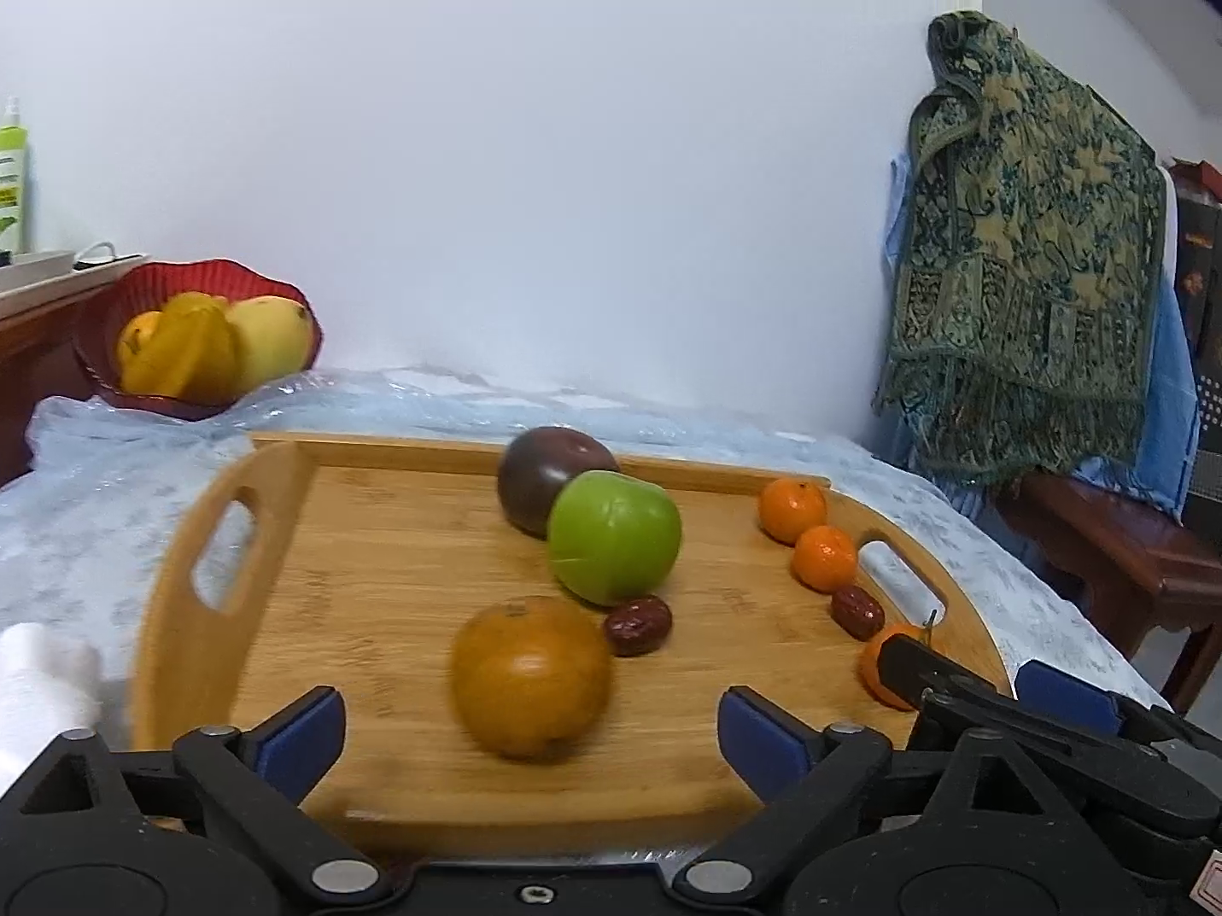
Quick check: is the orange at (x=530, y=679) less than 0.07 metres wide?
yes
which direction does the tray at (x=222, y=648) need to be dragged to reach the orange at (x=530, y=679), right or left?
right
